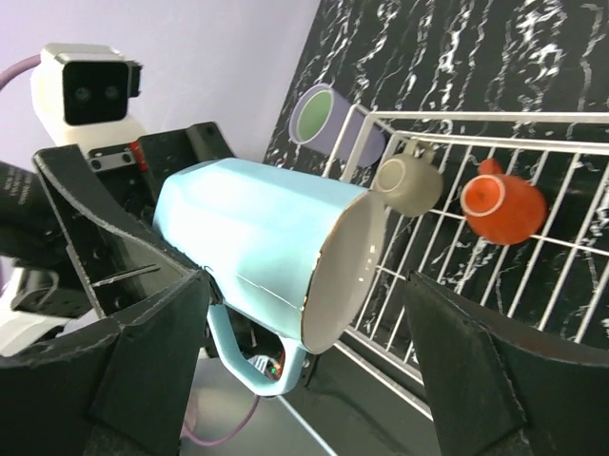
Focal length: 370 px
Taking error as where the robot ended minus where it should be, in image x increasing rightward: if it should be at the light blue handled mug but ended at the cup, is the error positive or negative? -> Positive
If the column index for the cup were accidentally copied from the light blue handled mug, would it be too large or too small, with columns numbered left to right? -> Too small
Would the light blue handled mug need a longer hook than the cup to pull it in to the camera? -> No
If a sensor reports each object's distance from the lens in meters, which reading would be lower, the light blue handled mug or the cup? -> The light blue handled mug
